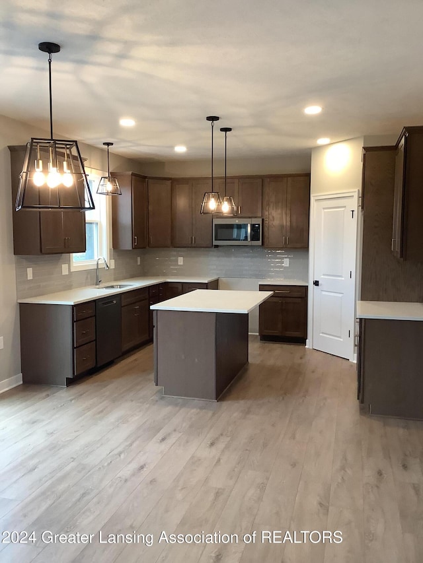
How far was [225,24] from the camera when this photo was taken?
2.52m

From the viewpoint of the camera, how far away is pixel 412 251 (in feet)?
12.6

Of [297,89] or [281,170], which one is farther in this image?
[281,170]

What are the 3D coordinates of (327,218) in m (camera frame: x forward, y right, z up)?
(5.83, 1.45, 0.80)

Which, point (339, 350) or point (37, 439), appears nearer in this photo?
point (37, 439)

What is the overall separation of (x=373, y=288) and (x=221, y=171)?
132 inches

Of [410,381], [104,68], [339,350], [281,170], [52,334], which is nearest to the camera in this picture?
[104,68]

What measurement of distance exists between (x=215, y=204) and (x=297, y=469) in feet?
8.64

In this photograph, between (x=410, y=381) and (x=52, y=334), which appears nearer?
(x=410, y=381)

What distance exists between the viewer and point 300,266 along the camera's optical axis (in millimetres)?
6828

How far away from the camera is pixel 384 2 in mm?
2309

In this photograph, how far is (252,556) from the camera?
7.10 feet

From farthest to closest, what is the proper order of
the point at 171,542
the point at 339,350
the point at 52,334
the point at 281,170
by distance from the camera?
the point at 281,170 → the point at 339,350 → the point at 52,334 → the point at 171,542

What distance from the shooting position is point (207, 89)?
3.63 metres

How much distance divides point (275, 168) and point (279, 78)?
3.47 m

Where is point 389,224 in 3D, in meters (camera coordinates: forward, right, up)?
(4.59, 1.76, 0.56)

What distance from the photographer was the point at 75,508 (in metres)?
2.53

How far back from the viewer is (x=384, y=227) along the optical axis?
4.60m

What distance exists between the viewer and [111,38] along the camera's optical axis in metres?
2.70

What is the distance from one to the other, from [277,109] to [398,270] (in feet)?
6.36

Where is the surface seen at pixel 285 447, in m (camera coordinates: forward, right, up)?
(3.28, 0.52, -1.17)

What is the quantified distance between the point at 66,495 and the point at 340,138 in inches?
184

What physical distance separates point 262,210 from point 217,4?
4.42 m
